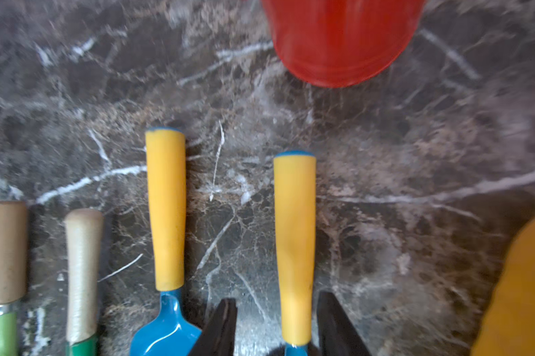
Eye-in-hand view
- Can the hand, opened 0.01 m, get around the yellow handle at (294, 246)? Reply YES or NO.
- NO
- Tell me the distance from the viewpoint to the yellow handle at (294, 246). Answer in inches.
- about 5.0 in
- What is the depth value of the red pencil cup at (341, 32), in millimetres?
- about 101 mm
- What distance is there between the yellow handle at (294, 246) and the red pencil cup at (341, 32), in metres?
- about 0.101 m
